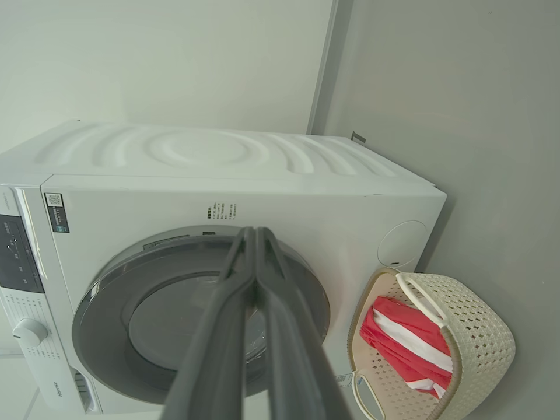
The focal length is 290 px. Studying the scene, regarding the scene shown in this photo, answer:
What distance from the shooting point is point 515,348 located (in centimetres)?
43.8

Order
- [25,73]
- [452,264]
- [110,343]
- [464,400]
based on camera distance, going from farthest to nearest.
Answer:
[25,73] > [452,264] > [110,343] > [464,400]

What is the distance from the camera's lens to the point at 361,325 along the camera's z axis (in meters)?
0.600

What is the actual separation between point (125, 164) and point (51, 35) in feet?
2.271

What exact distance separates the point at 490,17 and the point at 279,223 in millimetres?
517

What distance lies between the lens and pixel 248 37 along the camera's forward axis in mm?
920

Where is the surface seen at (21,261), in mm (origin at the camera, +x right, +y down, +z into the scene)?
(-436, 84, 420)

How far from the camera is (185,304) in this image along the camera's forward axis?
508 mm

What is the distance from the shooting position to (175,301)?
1.632 ft

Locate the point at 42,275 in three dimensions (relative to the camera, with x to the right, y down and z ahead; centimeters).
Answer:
(-40.8, 11.1, 43.2)

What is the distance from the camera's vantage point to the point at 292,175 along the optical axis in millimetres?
549

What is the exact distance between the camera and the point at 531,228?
0.447 meters

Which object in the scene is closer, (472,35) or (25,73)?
(472,35)

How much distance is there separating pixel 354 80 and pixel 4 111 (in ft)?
3.859

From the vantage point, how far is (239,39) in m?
0.917

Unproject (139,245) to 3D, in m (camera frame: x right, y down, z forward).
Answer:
(-0.232, 0.058, 0.444)

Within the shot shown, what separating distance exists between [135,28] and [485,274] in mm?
1076

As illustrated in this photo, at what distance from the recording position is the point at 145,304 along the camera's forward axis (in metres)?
0.476

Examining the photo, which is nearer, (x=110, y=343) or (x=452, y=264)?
(x=110, y=343)

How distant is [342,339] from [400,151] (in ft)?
1.569

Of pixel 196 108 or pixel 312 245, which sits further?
pixel 196 108

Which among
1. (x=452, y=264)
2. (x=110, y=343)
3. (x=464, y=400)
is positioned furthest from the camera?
(x=452, y=264)
